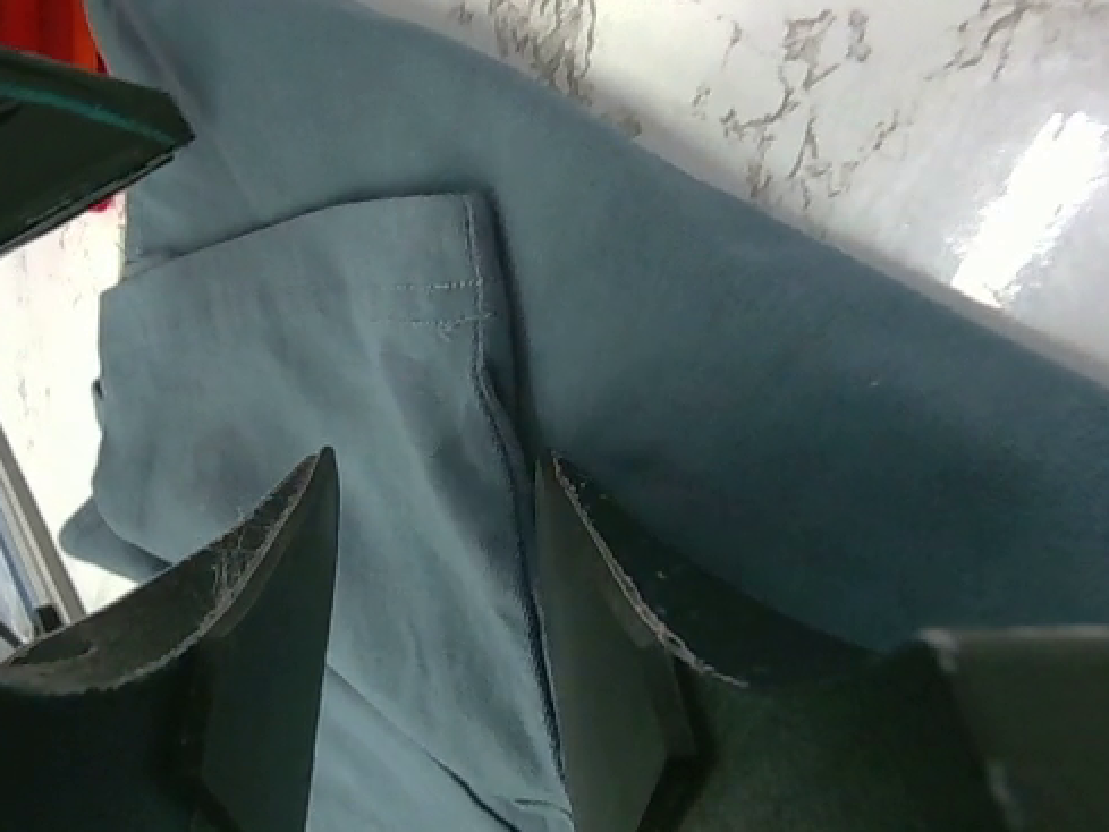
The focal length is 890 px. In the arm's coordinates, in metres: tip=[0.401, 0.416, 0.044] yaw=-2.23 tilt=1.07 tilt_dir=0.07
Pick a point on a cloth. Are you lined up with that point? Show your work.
Cloth: at (883, 468)
Where the gripper would land, going straight down: (475, 465)
Offset right in the image ≈ 0.066 m
Offset up in the image ≈ 0.012 m
Image right, in the arm's axes = (cos(yaw), sin(yaw)) = (cos(-2.23), sin(-2.23)) = (-0.612, -0.790)
Image up, in the arm's axes = (-sin(yaw), cos(yaw)) = (0.790, -0.612)
Move = offset right × image right + offset up × image up = 0.066 × (-0.612, -0.790) + 0.012 × (0.790, -0.612) = (-0.031, -0.059) m
Goal = tip + move = (0.401, 0.416) + (-0.031, -0.059) = (0.370, 0.357) m
Length of the move = √((-0.031)² + (-0.059)²) = 0.067 m
Lined up (within 0.02 m)? 0.067 ≥ 0.02, so no
